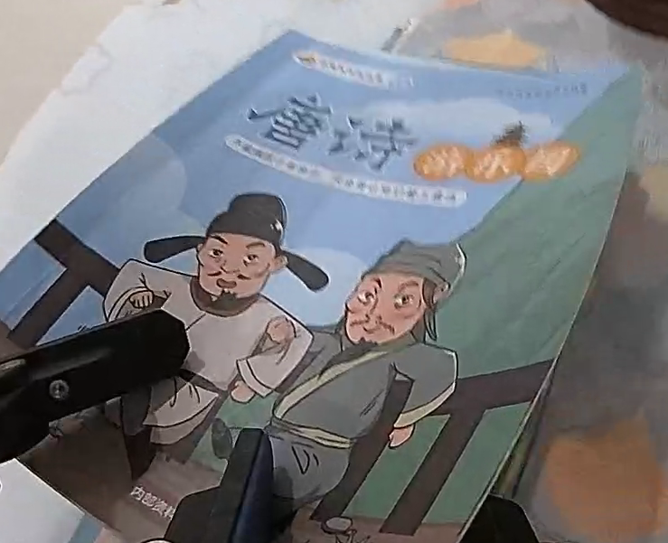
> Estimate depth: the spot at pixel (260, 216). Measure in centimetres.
18 centimetres from the camera.
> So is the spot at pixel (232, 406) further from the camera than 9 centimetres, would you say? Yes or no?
Yes.
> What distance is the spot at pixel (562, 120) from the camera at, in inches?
Its depth is about 7 inches.
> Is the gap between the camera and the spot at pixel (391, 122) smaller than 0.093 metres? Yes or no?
No.
